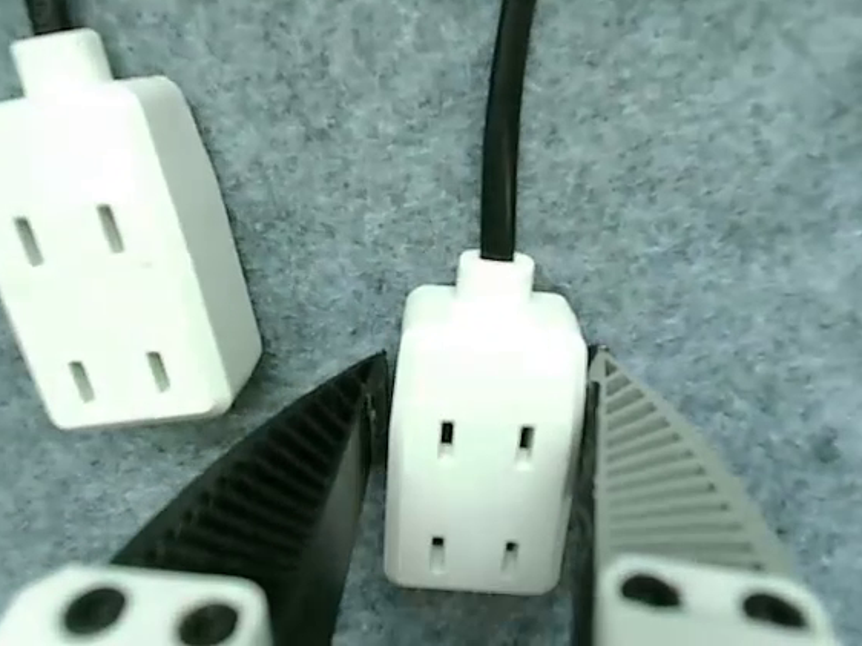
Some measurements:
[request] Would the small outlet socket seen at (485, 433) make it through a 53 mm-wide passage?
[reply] Yes.
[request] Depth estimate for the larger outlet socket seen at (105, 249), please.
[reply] 88 mm.
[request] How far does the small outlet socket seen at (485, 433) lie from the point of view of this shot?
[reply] 104 mm.
